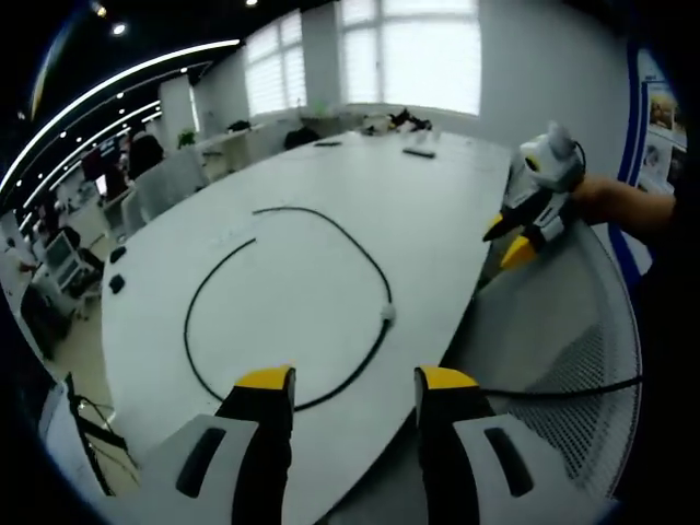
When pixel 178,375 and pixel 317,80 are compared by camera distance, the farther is pixel 317,80.
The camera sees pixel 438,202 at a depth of 0.648 meters.
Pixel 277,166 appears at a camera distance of 1.006 meters.
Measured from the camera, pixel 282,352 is 0.326 meters away.
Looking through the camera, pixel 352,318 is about 0.370 meters away.
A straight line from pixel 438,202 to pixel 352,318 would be 0.466 meters long.
